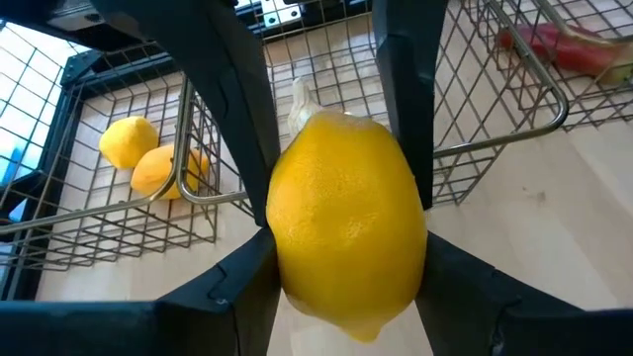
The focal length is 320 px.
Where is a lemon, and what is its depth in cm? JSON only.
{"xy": [346, 213], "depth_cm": 8.2}
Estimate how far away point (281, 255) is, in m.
0.088
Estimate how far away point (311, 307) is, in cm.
8.6
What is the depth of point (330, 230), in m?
0.081
